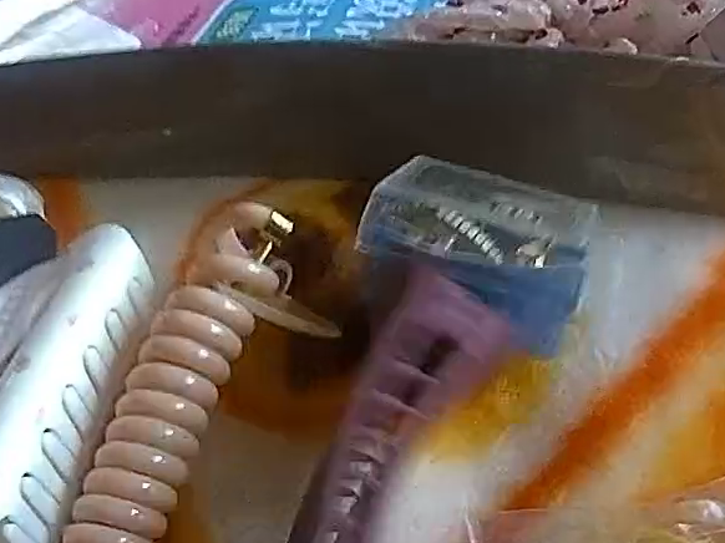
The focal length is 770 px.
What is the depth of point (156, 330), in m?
0.14
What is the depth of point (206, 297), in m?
0.14
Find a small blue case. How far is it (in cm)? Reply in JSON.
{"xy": [486, 253], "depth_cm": 13.4}
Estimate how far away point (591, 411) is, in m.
0.14
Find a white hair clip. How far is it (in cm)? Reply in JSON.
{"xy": [37, 390], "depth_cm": 13.1}
